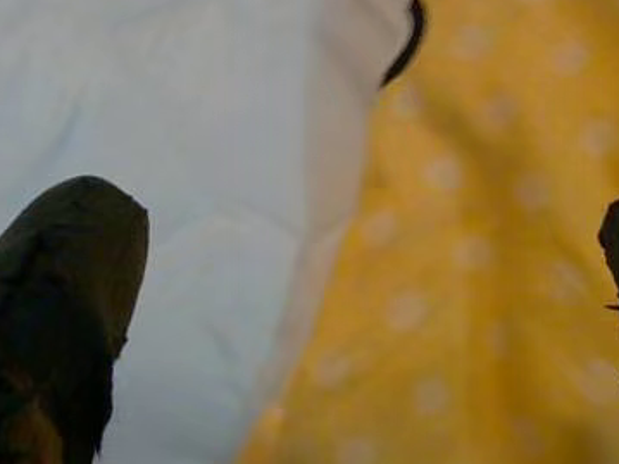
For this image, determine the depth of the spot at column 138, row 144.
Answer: Around 10.0 inches.
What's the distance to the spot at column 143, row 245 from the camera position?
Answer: Around 4.2 inches.
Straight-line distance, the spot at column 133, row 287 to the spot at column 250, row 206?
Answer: Around 5.9 inches.
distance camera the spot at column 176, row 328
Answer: Around 9.3 inches.
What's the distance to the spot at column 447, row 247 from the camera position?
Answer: Around 8.3 inches.
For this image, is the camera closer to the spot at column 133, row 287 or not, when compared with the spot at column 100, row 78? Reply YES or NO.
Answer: YES.
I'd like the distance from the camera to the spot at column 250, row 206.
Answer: Around 9.7 inches.
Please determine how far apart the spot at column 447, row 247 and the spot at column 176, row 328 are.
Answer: Around 3.7 inches.
